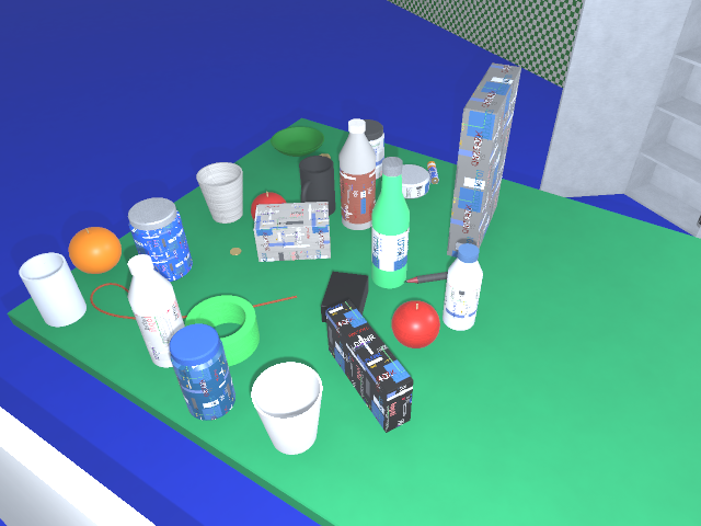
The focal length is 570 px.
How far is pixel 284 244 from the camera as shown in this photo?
1.011 metres

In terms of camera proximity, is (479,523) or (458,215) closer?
(479,523)

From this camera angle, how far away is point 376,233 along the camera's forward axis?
91.1 cm

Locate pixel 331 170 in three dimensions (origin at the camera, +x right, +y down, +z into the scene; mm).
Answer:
(-36, -175, 1079)

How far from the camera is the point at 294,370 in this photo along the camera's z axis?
0.740 meters

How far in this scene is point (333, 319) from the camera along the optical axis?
80.0 centimetres

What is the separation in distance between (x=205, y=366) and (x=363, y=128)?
49.2 centimetres

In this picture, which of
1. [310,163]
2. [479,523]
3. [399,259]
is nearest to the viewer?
[479,523]

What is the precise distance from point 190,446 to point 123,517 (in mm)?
1293

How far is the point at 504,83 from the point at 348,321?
45.9 cm

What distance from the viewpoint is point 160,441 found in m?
1.609

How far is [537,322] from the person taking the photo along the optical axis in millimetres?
907

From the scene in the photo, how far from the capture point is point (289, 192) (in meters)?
1.201

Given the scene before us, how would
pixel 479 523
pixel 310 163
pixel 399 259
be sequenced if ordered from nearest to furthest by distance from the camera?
pixel 479 523
pixel 399 259
pixel 310 163

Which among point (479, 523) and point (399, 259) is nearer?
point (479, 523)

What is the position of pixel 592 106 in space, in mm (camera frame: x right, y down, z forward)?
(928, -600, 2174)

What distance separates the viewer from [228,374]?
764 mm

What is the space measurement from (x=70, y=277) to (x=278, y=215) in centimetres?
34.7

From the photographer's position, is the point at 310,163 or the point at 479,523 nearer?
the point at 479,523

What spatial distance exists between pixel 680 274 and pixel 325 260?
623mm

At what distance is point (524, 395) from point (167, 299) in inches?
20.31

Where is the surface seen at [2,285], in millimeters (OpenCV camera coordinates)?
(-1269, 82, 2112)

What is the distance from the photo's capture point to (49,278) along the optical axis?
867 mm
